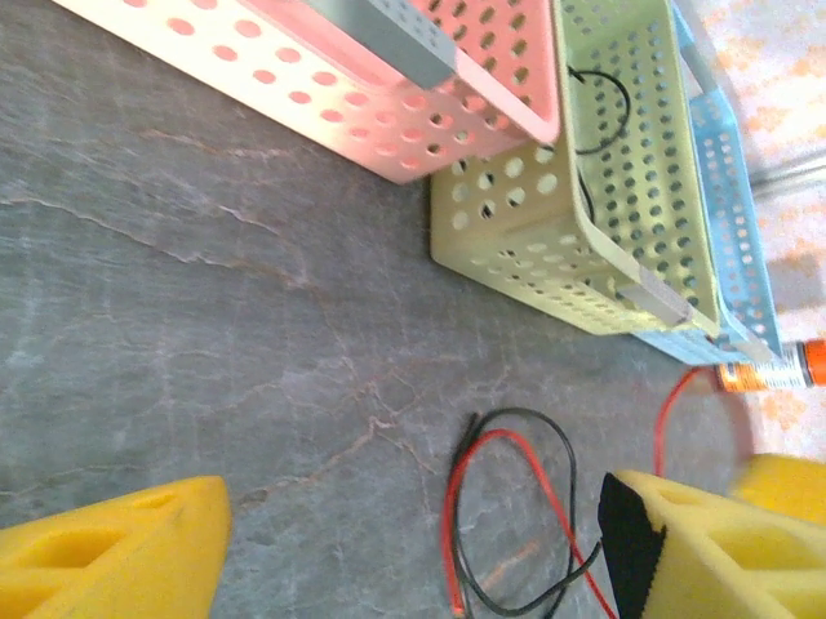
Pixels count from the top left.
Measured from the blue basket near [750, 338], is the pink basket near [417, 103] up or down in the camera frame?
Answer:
up
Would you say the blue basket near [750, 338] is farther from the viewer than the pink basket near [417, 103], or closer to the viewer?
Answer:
farther
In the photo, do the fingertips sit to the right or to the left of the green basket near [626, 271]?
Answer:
left
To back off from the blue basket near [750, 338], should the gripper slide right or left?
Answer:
left
